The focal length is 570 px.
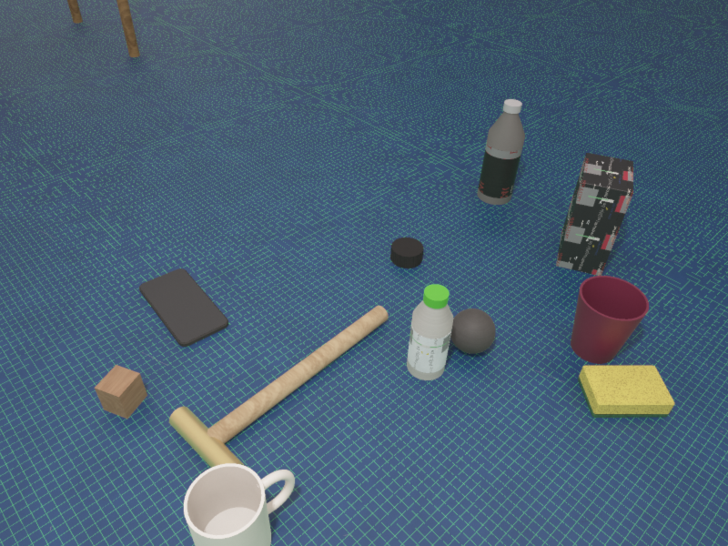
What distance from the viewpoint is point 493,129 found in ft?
3.31

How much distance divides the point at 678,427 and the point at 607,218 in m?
0.31

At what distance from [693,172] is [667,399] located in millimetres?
686

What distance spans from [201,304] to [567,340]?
0.53m

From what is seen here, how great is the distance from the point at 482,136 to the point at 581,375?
2.300ft

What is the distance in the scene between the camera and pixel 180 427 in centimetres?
66.4

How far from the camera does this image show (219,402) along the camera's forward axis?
71.9 centimetres

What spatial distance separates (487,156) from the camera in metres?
1.04

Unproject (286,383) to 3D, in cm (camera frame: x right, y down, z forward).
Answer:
(-9.7, 13.8, 71.5)

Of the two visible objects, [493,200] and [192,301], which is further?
[493,200]

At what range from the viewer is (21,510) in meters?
0.61

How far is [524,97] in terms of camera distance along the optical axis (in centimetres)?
146.4

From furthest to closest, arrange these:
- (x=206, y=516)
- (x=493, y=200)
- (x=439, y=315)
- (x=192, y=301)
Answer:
(x=493, y=200), (x=192, y=301), (x=439, y=315), (x=206, y=516)

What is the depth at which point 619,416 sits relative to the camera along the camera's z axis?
717 mm

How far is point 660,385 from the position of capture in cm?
72.5

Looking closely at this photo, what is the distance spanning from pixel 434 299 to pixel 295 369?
0.20 m

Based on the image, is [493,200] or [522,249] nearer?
[522,249]

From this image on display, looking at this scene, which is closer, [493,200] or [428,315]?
[428,315]

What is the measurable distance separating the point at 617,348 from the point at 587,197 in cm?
23.2

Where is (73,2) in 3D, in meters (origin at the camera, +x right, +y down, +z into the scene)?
(-0.893, -0.831, 1.764)

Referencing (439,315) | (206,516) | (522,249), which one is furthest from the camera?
(522,249)

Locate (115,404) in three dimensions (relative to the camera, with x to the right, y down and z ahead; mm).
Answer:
(-297, 157, 684)

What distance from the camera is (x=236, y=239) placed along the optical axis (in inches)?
38.38
